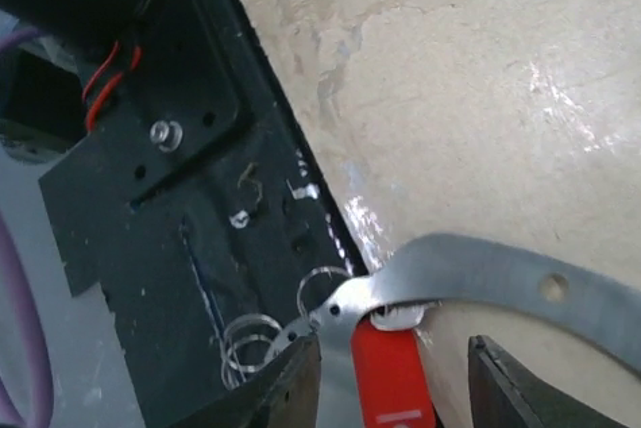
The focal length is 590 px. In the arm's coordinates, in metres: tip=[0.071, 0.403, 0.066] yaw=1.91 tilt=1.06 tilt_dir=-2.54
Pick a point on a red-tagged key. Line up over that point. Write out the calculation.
Red-tagged key: pixel (397, 409)
Where the gripper would land: (459, 383)
Gap right in the picture ≈ -0.019 m
Gap up in the picture ≈ -0.008 m
Picture right, in the arm's axes = (cos(yaw), sin(yaw)) = (cos(1.91), sin(1.91)) = (-0.333, 0.943)
Picture up, in the arm's axes = (-sin(yaw), cos(yaw)) = (-0.943, -0.333)
Move = gap right · picture right + gap up · picture up = -0.019 · (-0.333, 0.943) + (-0.008) · (-0.943, -0.333) = (0.014, -0.015) m
Goal = tip + move = (0.071, 0.403) + (0.014, -0.015) = (0.085, 0.388) m
Length of the move = √(0.014² + (-0.015)²) = 0.021 m
Lined up to begin with (within 0.02 m)? 0.021 ≥ 0.02, so no
